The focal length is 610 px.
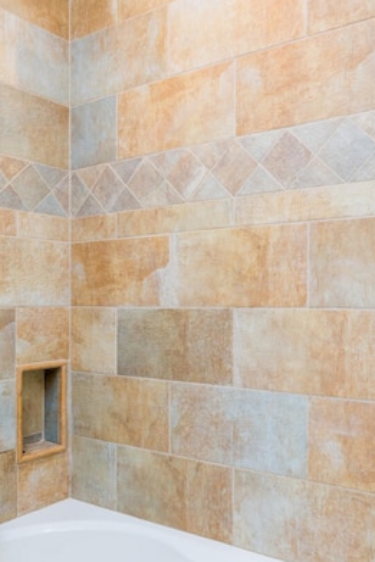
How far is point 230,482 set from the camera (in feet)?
5.33

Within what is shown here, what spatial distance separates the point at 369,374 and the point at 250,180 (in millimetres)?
586

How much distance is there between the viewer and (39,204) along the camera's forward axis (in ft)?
6.37

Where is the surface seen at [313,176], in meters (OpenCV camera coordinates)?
(0.31, -0.25, 1.50)

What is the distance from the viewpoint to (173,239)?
1.76 m

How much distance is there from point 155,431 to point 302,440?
486mm

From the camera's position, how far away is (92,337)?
1.96 metres

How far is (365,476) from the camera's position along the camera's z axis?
1.40 metres

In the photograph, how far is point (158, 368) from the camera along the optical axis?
1.79m

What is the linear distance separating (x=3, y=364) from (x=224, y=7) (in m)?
1.19

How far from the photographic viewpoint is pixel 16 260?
186 centimetres

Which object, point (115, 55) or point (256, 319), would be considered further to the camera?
point (115, 55)

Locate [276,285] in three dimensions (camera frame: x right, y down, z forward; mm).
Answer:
(232, 15, 1553)

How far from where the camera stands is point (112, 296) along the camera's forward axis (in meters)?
1.91

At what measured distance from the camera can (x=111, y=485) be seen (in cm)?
190

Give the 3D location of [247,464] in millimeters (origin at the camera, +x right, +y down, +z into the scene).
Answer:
(164, 494, 1594)

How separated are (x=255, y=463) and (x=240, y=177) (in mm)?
759

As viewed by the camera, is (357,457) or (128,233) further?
(128,233)

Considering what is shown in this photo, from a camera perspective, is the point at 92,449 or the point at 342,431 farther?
the point at 92,449

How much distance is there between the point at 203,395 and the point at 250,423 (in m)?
0.17

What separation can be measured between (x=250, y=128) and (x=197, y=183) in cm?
21
